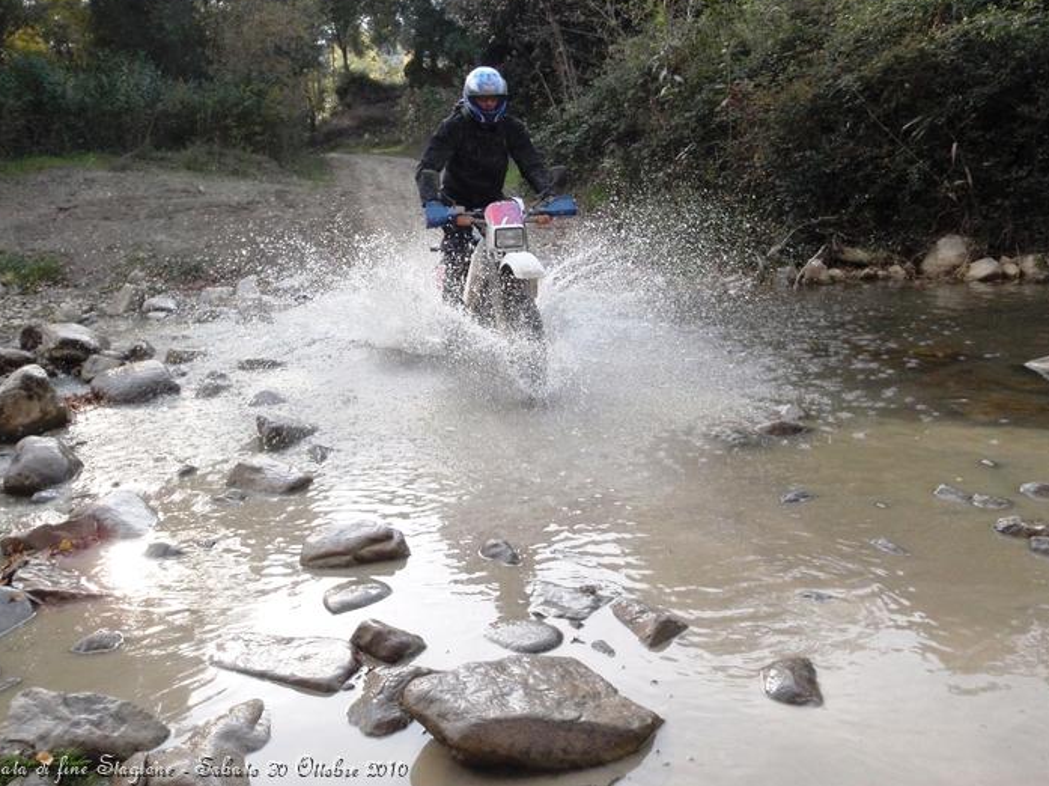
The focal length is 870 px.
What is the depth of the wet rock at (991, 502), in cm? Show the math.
Edges: (970, 499), (1011, 506)
Physical size ~ 19.3 cm
Apparent size = sqrt((1011 - 970)**2 + (506 - 499)**2) = 42 px
Distance from the camera = focal length * physical size / apparent size = 870 * 19.3 / 42 = 399.8 cm
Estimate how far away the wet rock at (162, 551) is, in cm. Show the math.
Edges: (145, 550), (184, 552)
Physical size ~ 18.0 cm
Apparent size = sqrt((184 - 145)**2 + (552 - 550)**2) = 39 px
Distance from the camera = focal length * physical size / apparent size = 870 * 18.0 / 39 = 401.5 cm
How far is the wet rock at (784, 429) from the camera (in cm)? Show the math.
Edges: (760, 426), (809, 432)
Physical size ~ 29.8 cm
Apparent size = sqrt((809 - 760)**2 + (432 - 426)**2) = 49 px
Distance from the camera = focal length * physical size / apparent size = 870 * 29.8 / 49 = 529.1 cm
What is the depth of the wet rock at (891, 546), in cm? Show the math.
Edges: (870, 540), (907, 554)
Physical size ~ 16.2 cm
Apparent size = sqrt((907 - 870)**2 + (554 - 540)**2) = 40 px
Distance from the camera = focal length * physical size / apparent size = 870 * 16.2 / 40 = 352.4 cm
